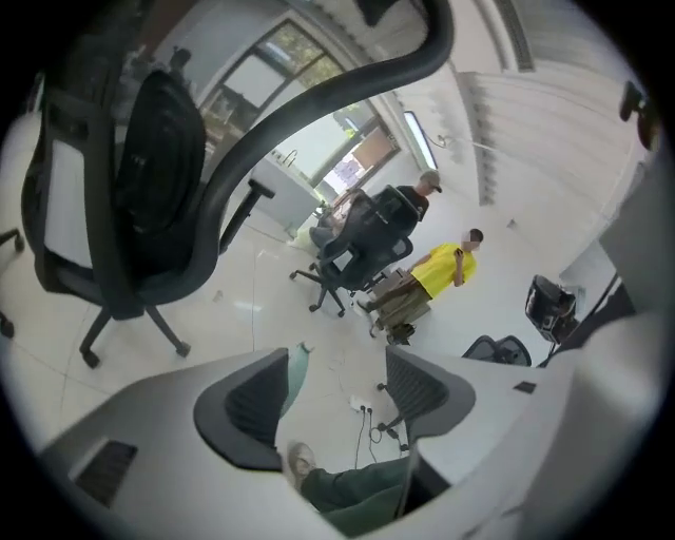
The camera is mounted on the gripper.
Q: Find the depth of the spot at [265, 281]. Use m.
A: 1.65m
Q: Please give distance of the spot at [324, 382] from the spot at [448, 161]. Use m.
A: 5.76m
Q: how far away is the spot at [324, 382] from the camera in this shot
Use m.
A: 1.31m
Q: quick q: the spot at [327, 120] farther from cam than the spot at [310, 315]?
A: yes
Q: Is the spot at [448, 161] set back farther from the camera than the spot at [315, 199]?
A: yes
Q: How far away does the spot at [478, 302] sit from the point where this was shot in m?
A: 2.98m
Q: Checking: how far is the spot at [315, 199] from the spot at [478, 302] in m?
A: 4.21m
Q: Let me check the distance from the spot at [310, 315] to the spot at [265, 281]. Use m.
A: 0.66m
